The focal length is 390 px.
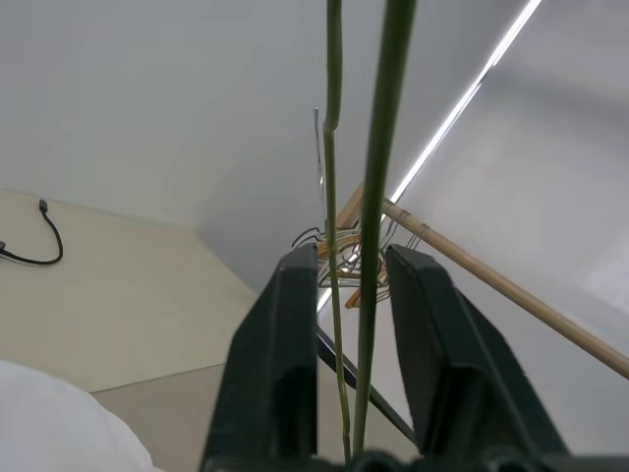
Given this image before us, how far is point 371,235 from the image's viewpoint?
0.088m

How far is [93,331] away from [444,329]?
0.464 m

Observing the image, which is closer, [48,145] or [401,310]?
[401,310]

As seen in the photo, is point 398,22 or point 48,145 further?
point 48,145

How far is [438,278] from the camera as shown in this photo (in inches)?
3.08

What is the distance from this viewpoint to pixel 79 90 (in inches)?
22.09

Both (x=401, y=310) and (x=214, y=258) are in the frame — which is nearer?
(x=401, y=310)

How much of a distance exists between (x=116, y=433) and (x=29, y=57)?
484 mm

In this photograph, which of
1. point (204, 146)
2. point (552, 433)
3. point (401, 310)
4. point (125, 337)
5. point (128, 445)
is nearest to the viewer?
point (552, 433)

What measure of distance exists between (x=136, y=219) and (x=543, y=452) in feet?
2.623

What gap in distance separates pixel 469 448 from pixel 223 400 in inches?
1.74

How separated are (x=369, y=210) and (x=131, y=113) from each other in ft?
2.173

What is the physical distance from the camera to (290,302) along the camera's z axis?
73 millimetres

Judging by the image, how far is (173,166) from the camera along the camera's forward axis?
2.461 ft

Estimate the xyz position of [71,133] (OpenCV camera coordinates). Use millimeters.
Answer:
(-369, -160, 583)

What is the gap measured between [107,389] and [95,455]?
0.087 m

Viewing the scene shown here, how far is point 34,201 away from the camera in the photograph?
0.592m

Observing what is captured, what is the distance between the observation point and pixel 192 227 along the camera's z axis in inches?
34.65

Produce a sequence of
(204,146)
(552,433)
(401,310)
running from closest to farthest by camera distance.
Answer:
(552,433), (401,310), (204,146)

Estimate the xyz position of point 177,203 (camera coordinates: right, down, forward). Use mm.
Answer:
(-284, -72, 808)

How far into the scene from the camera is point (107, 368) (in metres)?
0.397

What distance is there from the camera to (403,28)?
6.5 cm

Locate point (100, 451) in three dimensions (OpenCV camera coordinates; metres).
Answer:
(-0.168, 0.170, 0.301)
